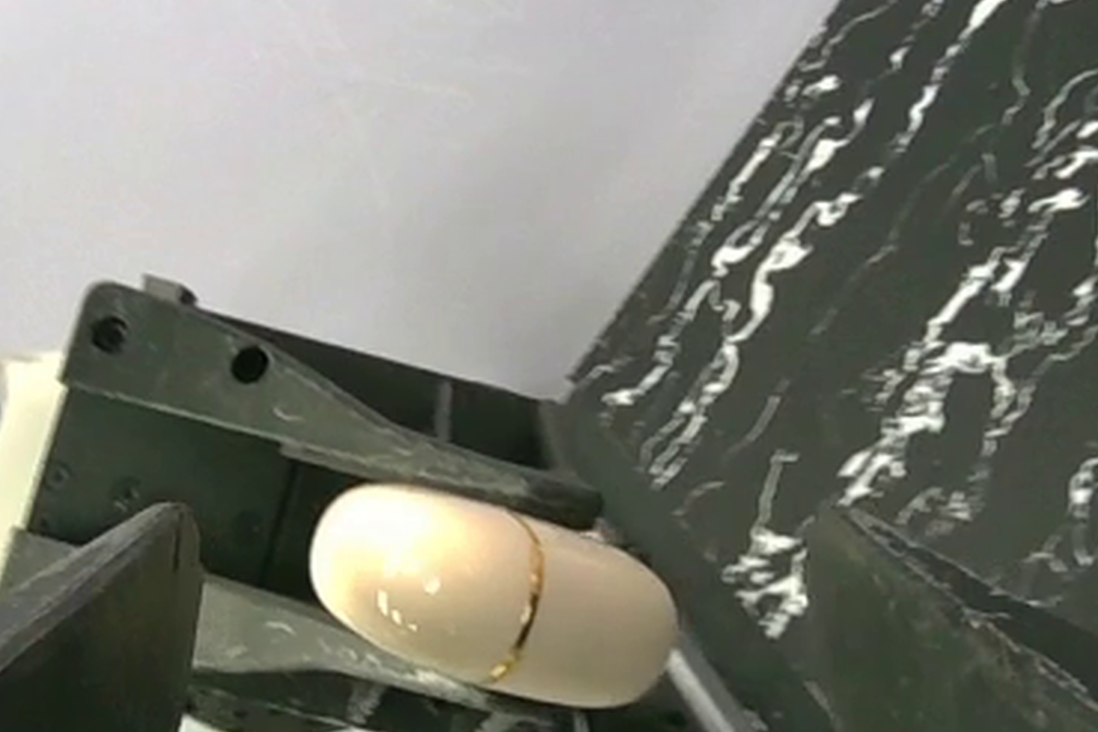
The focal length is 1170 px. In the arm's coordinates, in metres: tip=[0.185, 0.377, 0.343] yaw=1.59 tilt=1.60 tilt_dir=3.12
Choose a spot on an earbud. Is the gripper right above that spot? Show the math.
Earbud: pixel (501, 599)
Going straight down, the gripper lands at: (494, 533)
Gap right in the image ≈ -0.001 m
Gap up in the image ≈ -0.009 m
Image right, in the arm's axes = (cos(yaw), sin(yaw)) = (cos(1.59), sin(1.59)) = (-0.019, 1.000)
Image up, in the arm's axes = (-sin(yaw), cos(yaw)) = (-1.000, -0.019)
Move = gap right × image right + gap up × image up = -0.001 × (-0.019, 1.000) + (-0.009) × (-1.000, -0.019) = (0.009, -0.001) m
New position = tip + move = (0.185, 0.377) + (0.009, -0.001) = (0.194, 0.376) m
Distance to move = √(0.009² + (-0.001)²) = 0.009 m
Lined up (within 0.02 m)? 0.009 < 0.02, so yes
